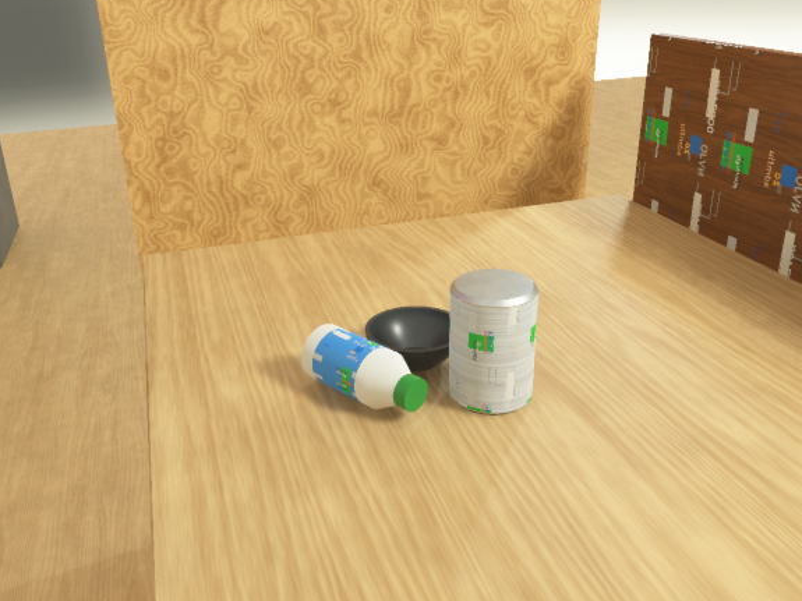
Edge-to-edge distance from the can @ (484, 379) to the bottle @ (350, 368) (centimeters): 2.8 centimetres
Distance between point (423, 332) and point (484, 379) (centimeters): 14.3 centimetres
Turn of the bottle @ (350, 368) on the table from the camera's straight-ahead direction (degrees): 47 deg
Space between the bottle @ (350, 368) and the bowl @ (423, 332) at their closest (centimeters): 0.6 centimetres
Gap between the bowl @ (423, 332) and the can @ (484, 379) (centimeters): 0.7 centimetres
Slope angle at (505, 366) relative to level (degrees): 90 deg
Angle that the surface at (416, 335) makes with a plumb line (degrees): 44 deg
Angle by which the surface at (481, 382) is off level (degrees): 90 deg
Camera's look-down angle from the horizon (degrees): 25 deg
